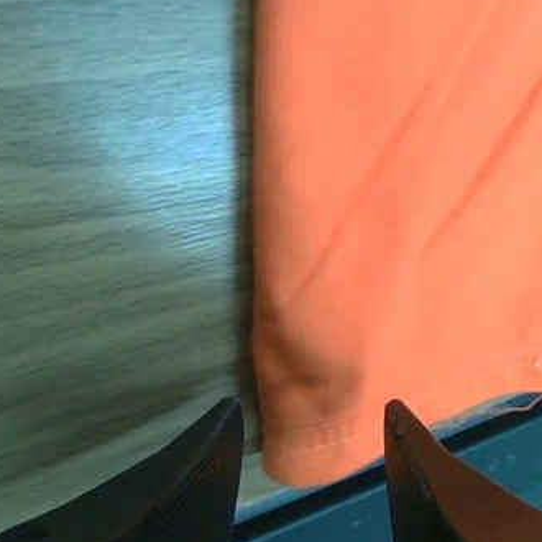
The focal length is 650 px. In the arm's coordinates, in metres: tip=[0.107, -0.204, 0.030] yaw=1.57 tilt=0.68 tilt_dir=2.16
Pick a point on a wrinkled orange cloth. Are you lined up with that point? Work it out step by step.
Wrinkled orange cloth: pixel (508, 122)
Going straight down, the gripper lands at: (284, 392)
Gap right in the image ~ 0.074 m
Gap up in the image ~ 0.055 m
Image right, in the arm's axes = (cos(yaw), sin(yaw)) = (cos(1.57), sin(1.57)) = (0.001, 1.000)
Image up, in the arm's axes = (-sin(yaw), cos(yaw)) = (-1.000, 0.001)
Move = gap right * image right + gap up * image up = 0.074 * (0.001, 1.000) + 0.055 * (-1.000, 0.001) = (-0.055, 0.074) m
Target = tip + move = (0.107, -0.204) + (-0.055, 0.074) = (0.052, -0.130) m
Distance to move = sqrt((-0.055)**2 + 0.074**2) = 0.092 m
Lined up (within 0.02 m)? 0.092 >= 0.02, so no
